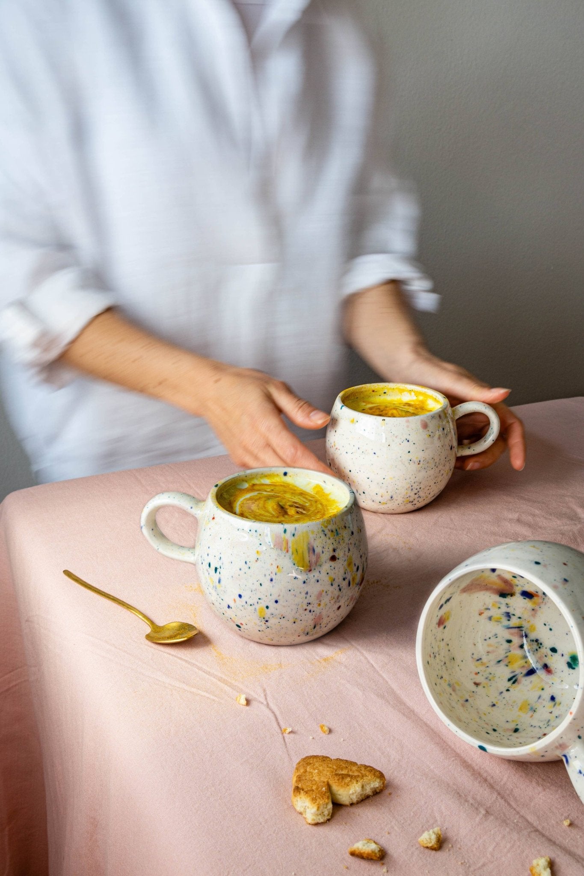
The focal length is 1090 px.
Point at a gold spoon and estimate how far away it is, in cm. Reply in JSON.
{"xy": [154, 628], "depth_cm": 71.6}
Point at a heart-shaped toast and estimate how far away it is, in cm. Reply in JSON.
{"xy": [331, 785], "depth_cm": 59.0}
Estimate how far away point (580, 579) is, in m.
0.596
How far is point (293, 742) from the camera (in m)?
0.635
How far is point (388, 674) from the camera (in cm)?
69.2
